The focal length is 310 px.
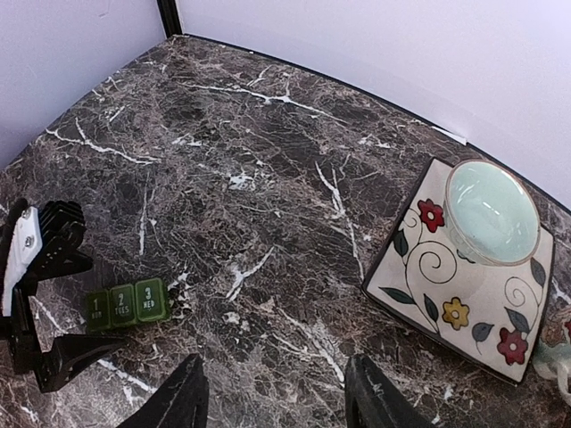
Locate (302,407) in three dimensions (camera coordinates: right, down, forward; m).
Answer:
(0.022, 0.169, 0.231)

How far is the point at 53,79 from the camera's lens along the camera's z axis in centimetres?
44.1

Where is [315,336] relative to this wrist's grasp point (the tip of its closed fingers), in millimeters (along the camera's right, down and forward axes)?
(35, 60, 171)

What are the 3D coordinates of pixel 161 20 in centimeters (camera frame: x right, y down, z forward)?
(-26.9, -45.2, 58.1)

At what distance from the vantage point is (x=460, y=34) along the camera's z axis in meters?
0.301

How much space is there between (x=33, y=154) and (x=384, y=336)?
1.918ft

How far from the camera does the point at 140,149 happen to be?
392mm

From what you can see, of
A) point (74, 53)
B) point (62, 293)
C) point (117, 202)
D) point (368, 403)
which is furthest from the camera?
point (74, 53)

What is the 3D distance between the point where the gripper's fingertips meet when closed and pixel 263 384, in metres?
0.180

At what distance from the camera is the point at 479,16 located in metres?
0.266

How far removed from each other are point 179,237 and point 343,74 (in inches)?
14.74

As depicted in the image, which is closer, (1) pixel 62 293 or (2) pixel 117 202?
(1) pixel 62 293

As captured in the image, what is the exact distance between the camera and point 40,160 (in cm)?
39.7

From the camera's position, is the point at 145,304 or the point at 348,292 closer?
the point at 145,304

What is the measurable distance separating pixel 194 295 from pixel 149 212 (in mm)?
118

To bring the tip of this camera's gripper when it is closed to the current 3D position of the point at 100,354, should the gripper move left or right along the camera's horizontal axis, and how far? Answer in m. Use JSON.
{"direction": "left", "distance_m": 0.149}

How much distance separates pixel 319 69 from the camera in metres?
0.495

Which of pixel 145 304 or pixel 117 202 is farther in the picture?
pixel 117 202

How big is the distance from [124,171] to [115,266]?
13.6 centimetres

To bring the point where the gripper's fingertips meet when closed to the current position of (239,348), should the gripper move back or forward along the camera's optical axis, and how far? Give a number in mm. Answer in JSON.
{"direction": "forward", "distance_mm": 167}

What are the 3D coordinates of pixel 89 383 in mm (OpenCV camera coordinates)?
(-189, 170, 236)

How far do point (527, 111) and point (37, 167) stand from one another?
74.5 cm

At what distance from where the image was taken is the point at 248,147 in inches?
15.13

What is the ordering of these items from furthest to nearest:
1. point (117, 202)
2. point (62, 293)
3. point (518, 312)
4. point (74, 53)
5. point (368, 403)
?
point (74, 53) > point (117, 202) > point (62, 293) > point (518, 312) > point (368, 403)

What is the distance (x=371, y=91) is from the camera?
1.524 ft

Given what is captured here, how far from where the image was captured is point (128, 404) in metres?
0.229

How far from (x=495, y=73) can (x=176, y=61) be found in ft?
1.757
